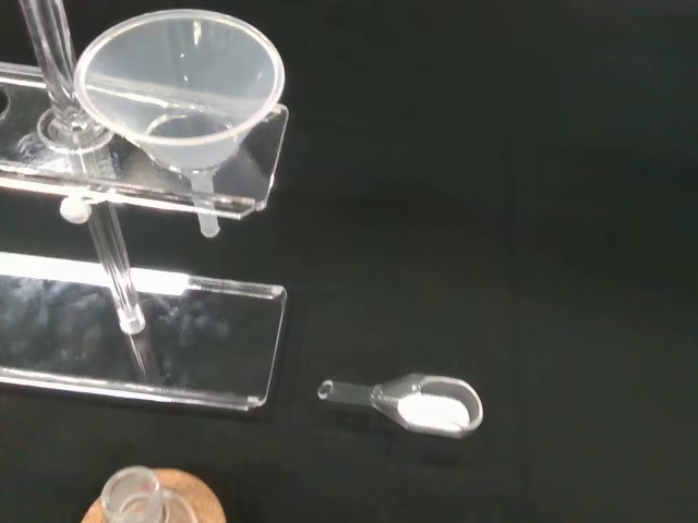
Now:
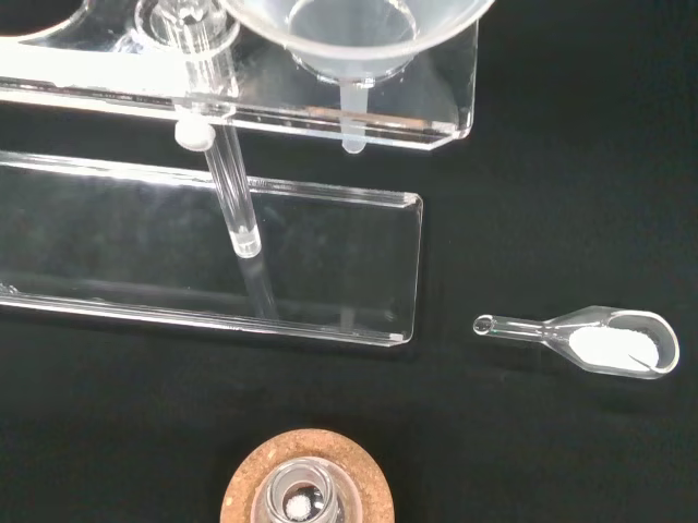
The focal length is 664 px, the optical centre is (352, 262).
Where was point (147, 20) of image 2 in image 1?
[46, 128]
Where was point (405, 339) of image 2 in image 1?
[260, 401]
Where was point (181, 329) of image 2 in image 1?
[65, 392]
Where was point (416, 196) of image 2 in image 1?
[281, 288]
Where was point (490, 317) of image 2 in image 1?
[330, 383]
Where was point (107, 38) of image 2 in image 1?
[14, 137]
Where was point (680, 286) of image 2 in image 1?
[492, 365]
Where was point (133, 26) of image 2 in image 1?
[35, 130]
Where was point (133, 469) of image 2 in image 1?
[6, 508]
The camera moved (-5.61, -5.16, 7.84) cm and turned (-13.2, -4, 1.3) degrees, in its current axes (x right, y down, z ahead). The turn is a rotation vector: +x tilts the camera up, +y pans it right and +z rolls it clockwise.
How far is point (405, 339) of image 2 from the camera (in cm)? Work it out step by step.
Same point in image 1: (260, 401)
Lens distortion: small
Without the rotation = (260, 401) rotated by (13.2, 4, -1.3) degrees = (310, 247)
Parallax in x = 310 - 405 = -95 px
Pixels from centre = 310 - 352 = -42 px
Depth = (focal length * move right - pixels from centre * move ahead) / parallax = (664 * (-5.61) - (-42) * 7.84) / (-95) = (-3725.04 - (-329.28)) / (-95) = -3395.76 / (-95) = 35.7 cm
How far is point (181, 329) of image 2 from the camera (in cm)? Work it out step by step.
Same point in image 1: (65, 392)
Lens distortion: small
Without the rotation = (65, 392) rotated by (13.2, 4, -1.3) degrees = (125, 242)
Parallax in y = 242 - 329 = -87 px
Pixels from centre = 242 - 262 = -20 px
Depth = (focal length * move down - pixels from centre * move ahead) / parallax = (664 * (-5.16) - (-20) * 7.84) / (-87) = (-3426.24 - (-156.8)) / (-87) = -3269.44 / (-87) = 37.6 cm
